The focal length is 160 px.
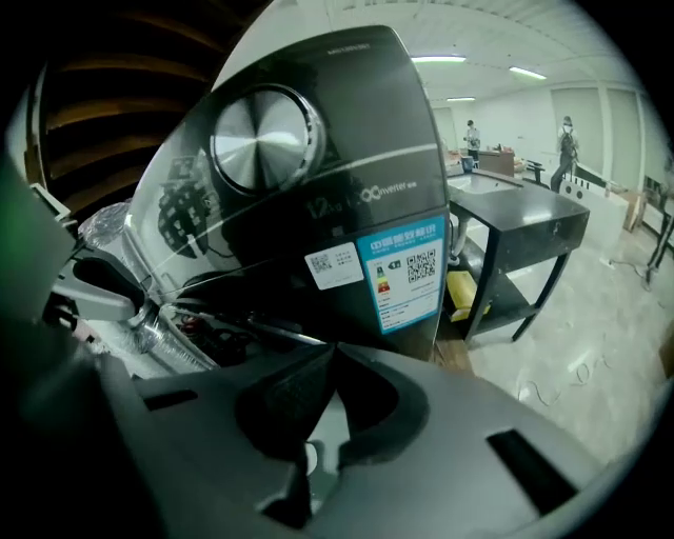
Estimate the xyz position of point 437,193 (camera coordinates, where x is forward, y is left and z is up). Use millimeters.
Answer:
(90, -67, 50)

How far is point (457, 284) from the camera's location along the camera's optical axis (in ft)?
2.131

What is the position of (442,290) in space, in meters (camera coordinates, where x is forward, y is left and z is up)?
(0.139, -0.104, -0.022)

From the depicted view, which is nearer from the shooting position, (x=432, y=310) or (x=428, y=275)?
(x=428, y=275)

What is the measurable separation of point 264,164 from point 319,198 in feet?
0.124

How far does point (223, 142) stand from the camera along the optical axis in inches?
2.51

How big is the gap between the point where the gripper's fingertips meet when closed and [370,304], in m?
0.053

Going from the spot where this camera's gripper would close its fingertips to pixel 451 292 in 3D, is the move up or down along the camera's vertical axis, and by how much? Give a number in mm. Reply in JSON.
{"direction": "down", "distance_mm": 58}

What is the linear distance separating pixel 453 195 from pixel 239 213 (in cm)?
75.6

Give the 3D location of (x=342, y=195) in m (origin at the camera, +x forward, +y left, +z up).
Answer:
(0.093, -0.004, 0.045)

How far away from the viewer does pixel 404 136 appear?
0.073 m

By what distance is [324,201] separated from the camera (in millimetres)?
96

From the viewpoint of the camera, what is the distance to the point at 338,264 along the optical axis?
119 millimetres

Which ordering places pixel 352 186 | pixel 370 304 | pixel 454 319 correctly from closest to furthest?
pixel 352 186
pixel 370 304
pixel 454 319

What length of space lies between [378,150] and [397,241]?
0.201 ft

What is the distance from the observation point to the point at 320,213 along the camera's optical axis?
3.93 inches

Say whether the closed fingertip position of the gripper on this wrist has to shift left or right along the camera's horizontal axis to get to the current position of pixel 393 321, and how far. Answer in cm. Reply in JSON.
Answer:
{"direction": "right", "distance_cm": 6.5}

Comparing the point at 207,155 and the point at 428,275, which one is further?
the point at 428,275

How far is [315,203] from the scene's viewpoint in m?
0.097

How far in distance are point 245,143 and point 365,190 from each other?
2.90 inches

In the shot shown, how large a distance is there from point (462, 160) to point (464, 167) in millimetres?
49

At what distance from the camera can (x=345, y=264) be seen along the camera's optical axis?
11.9 cm

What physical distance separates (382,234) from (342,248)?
0.030 meters

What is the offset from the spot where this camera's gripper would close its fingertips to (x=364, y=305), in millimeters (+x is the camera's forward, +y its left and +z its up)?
(34, -32, 18)

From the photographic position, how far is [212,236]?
4.42 inches

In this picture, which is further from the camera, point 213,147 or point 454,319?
point 454,319

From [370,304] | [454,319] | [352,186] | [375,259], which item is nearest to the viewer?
[352,186]
